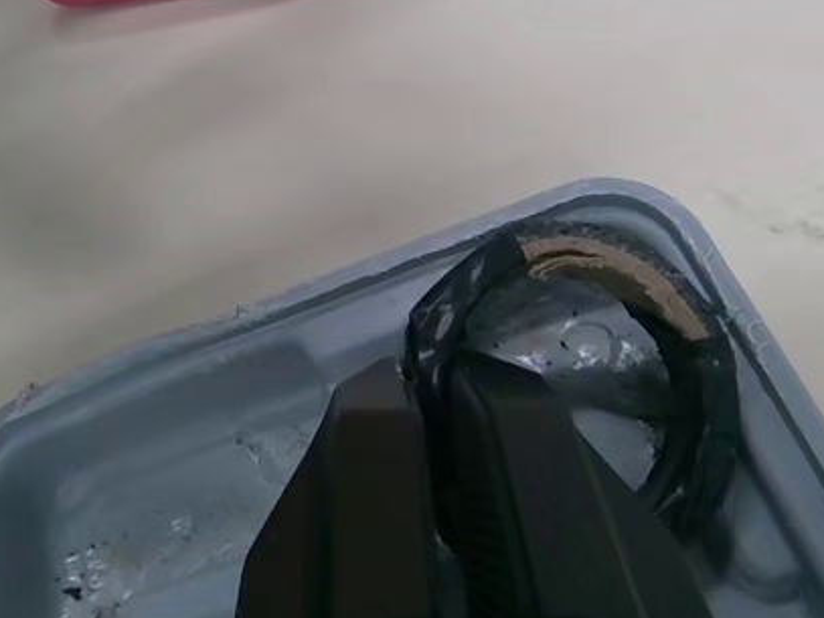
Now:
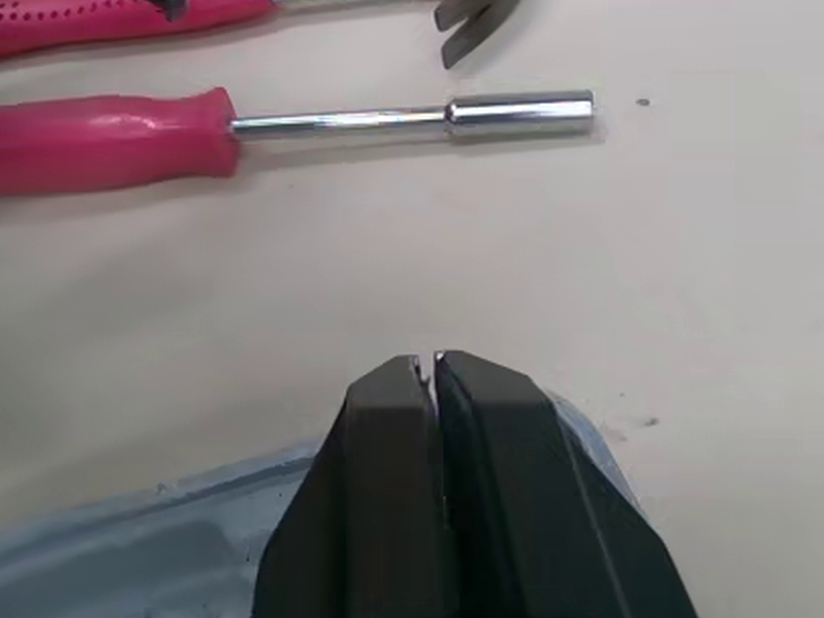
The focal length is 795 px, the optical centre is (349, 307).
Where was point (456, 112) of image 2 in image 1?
out of view
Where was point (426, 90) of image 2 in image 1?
out of view
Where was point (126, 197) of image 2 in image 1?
out of view
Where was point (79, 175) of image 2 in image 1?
out of view
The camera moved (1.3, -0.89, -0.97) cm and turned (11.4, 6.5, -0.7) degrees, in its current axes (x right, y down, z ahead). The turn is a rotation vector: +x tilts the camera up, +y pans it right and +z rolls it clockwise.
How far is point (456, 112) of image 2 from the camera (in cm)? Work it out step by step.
Same point in image 1: out of view, so can't triangulate
Depth by eye ≈ 20.6 cm
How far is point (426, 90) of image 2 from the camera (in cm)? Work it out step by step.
Same point in image 1: out of view, so can't triangulate
Depth by eye ≈ 22.9 cm
